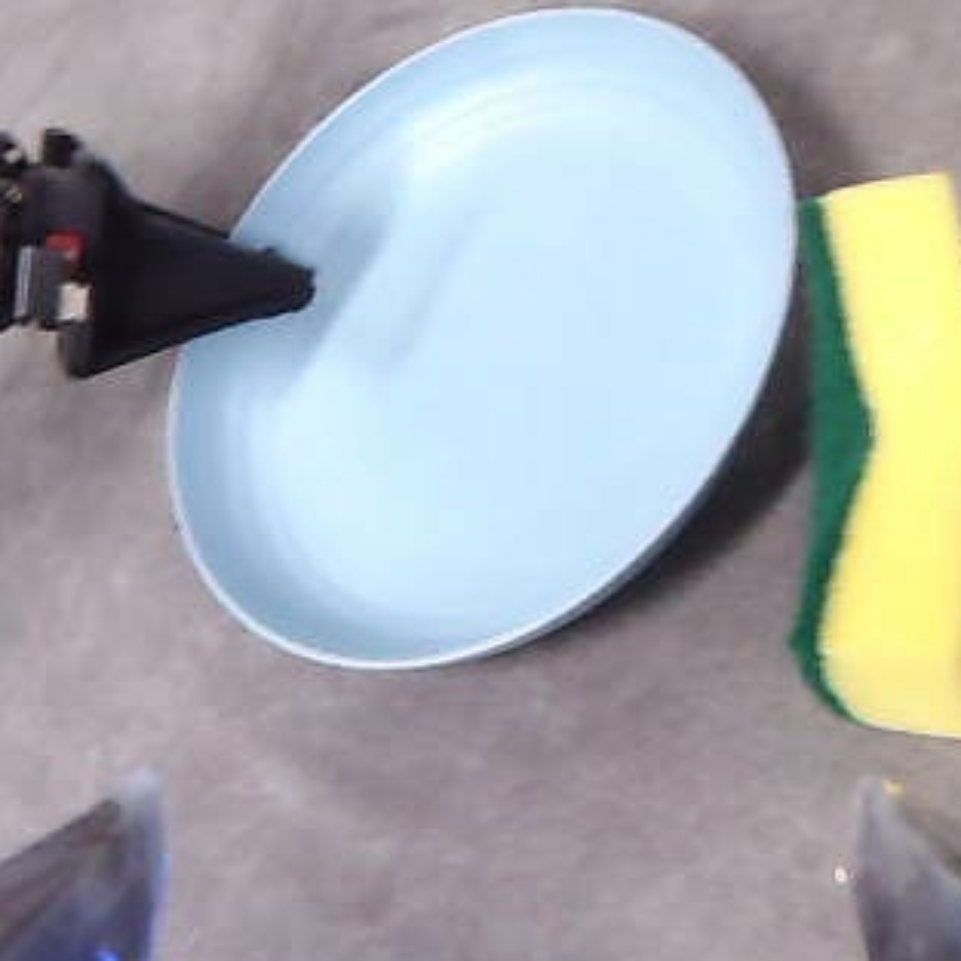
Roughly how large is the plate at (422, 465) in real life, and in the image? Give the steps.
True size ≈ 19.8 cm
Opposite edges: (313, 660), (651, 18)
Apparent size = √((651 - 313)² + (660 - 18)²) = 726 px
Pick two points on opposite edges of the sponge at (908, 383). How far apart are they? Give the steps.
True size ≈ 10.9 cm
Opposite edges: (899, 727), (915, 177)
Apparent size = √((915 - 899)² + (727 - 177)²) = 550 px
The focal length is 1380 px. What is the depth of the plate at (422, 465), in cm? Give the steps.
Distance = focal length · true size / apparent size = 1380 · 19.8 / 726 = 37.6 cm
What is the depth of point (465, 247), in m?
0.422
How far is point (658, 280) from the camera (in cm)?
37.8
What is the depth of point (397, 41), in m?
0.479
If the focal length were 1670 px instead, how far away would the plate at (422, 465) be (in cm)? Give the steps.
Distance = focal length · true size / apparent size = 1670 · 19.8 / 726 = 45.5 cm
